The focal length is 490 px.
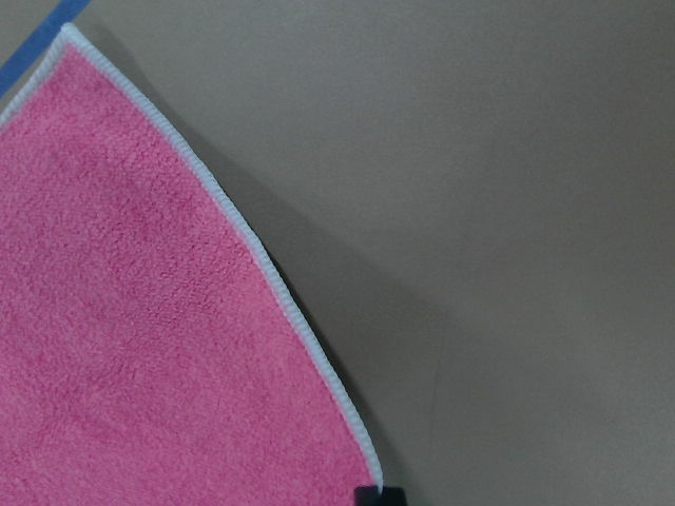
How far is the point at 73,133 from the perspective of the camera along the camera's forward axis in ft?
0.662

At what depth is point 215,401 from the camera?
0.650ft

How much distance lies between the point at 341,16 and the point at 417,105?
0.047 m

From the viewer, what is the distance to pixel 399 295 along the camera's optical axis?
201mm

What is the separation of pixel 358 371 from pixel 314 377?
0.91 inches

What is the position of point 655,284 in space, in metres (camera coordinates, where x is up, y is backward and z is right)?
(-0.013, -0.185, 0.121)

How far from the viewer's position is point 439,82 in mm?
190

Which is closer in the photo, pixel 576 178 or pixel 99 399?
pixel 576 178

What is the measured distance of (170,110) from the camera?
0.685 feet

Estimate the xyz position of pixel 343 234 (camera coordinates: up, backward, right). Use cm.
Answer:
(0.7, -20.2, 0.2)

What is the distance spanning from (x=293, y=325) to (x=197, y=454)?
6.8 cm

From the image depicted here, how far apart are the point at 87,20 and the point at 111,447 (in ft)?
0.605

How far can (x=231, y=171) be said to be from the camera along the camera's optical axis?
20.7 cm

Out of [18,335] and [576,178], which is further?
[18,335]

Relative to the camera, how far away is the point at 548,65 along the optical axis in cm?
18.3

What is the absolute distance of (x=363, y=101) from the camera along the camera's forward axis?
0.195 meters

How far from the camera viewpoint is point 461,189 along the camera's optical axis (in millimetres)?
193

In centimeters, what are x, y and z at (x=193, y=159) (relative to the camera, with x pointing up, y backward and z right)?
(3.7, -19.8, -5.9)

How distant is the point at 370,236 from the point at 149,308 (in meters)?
0.096

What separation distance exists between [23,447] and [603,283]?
0.251m
